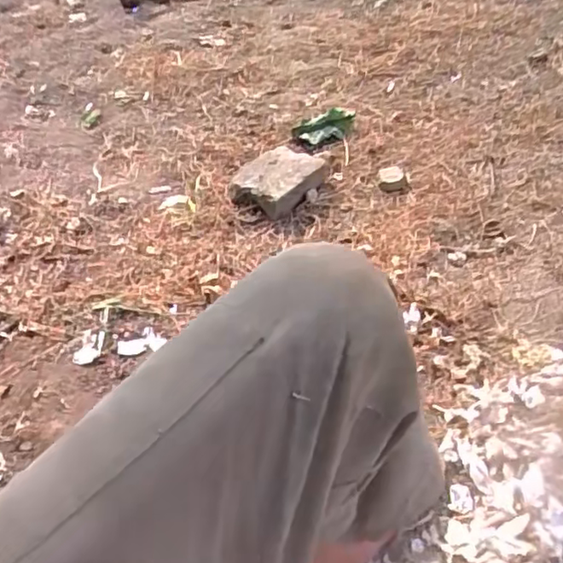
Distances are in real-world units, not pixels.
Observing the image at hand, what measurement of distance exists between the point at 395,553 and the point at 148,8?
1652mm

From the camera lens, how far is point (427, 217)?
1155 mm

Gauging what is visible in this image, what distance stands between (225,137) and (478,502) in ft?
2.99

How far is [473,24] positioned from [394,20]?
8.40 inches

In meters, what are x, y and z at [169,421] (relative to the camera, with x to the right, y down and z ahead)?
(-0.060, 0.074, 0.325)

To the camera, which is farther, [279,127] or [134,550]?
[279,127]

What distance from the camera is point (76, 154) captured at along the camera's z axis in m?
1.40

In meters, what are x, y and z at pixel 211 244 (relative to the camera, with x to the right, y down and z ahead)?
(-0.134, -0.071, 1.145)

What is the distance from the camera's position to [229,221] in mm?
1185

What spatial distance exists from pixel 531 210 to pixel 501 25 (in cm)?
76.7

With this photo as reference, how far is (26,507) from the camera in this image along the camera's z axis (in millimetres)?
320

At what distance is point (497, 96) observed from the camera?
4.666 feet

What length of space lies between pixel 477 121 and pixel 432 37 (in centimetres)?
40.7

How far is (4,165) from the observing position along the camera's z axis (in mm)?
1364

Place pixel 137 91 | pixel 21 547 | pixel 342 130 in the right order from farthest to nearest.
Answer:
pixel 137 91 → pixel 342 130 → pixel 21 547

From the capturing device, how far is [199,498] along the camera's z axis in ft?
1.04

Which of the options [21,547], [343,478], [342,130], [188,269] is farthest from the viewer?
[342,130]

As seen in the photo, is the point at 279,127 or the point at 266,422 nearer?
the point at 266,422

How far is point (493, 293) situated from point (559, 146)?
0.45 m

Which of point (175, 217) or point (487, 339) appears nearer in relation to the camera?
point (487, 339)

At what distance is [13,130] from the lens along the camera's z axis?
146.9 cm

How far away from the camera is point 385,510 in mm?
575

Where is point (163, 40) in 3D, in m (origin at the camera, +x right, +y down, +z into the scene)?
(-0.343, -0.699, 1.711)
